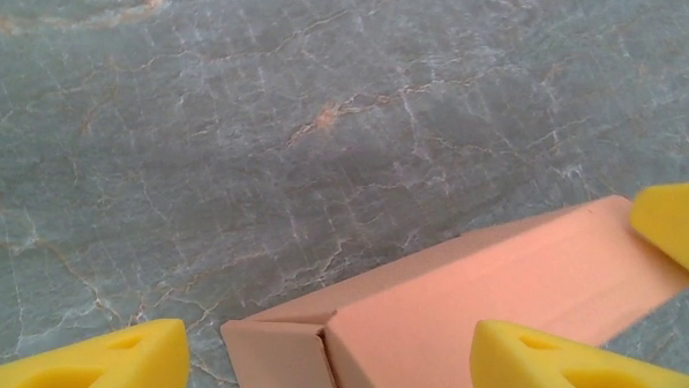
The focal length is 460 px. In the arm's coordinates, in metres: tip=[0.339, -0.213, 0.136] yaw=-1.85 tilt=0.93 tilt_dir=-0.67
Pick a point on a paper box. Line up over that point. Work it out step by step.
Paper box: at (358, 363)
Going straight down, the gripper lands at: (201, 348)
Error right in the picture ≈ 0.014 m
Error up in the picture ≈ -0.004 m
Picture right, in the arm's axes = (cos(yaw), sin(yaw)) = (cos(-1.85), sin(-1.85)) = (-0.276, -0.961)
Picture up, in the arm's axes = (-sin(yaw), cos(yaw)) = (0.961, -0.276)
Move = error right × picture right + error up × picture up = 0.014 × (-0.276, -0.961) + (-0.004) × (0.961, -0.276) = (-0.008, -0.012) m
Target = tip + move = (0.339, -0.213) + (-0.008, -0.012) = (0.331, -0.225) m
Distance to move = √((-0.008)² + (-0.012)²) = 0.014 m
Lined up before moving (within 0.02 m)? 0.014 < 0.02, so yes
